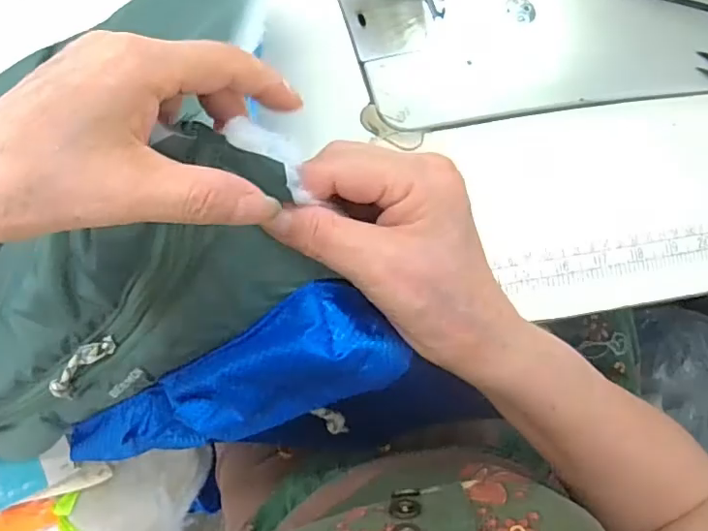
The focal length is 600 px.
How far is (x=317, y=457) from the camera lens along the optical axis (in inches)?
18.52

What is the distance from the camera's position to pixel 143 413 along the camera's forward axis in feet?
1.118

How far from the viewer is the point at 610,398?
0.262 m

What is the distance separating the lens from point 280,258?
25.1cm

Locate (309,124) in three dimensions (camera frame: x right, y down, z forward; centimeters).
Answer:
(-2.5, -8.9, 37.3)

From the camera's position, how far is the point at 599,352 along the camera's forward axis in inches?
19.50

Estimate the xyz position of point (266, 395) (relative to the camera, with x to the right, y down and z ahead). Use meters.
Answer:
(-0.043, 0.064, 0.287)

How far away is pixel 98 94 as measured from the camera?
6.46 inches

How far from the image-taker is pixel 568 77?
1.165ft

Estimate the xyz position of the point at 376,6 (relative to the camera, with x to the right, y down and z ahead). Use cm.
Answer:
(2.5, -17.1, 37.6)

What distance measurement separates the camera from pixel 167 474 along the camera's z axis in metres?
0.570

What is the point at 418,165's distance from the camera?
217 millimetres
